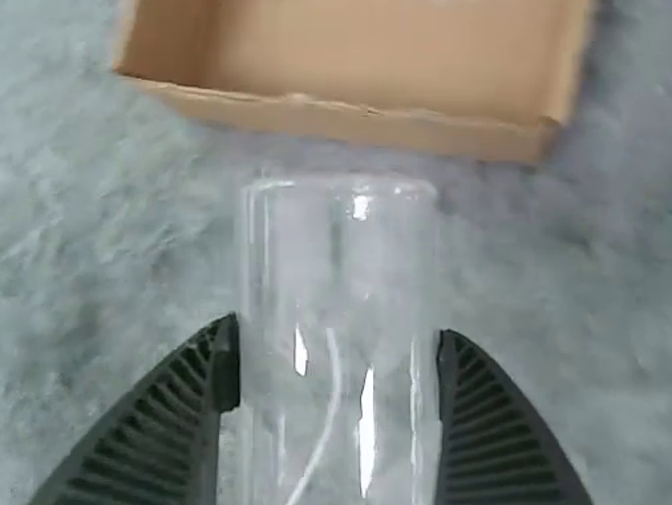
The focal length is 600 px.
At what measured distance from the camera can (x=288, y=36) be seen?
0.997 feet

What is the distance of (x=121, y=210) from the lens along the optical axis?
0.969ft

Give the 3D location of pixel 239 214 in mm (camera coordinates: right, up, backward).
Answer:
(-45, 18, -280)

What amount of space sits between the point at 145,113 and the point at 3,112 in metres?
0.091

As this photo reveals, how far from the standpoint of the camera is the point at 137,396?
0.105 m

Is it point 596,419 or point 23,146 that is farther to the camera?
point 23,146

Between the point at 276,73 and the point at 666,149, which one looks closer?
the point at 666,149

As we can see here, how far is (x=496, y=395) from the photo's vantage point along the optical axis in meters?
0.109

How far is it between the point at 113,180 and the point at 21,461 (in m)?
0.147

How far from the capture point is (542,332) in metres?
0.253

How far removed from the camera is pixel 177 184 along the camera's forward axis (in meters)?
0.289

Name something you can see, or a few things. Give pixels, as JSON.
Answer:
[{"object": "box", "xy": [339, 124]}, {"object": "bottle", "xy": [339, 258]}]

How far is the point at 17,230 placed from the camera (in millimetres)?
309

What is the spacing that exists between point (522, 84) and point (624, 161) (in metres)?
0.057

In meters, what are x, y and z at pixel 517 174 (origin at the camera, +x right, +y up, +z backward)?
(0.079, 0.034, -0.259)

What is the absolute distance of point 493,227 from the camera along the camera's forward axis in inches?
10.27

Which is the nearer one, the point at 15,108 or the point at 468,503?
the point at 468,503

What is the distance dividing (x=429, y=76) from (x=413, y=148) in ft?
0.147
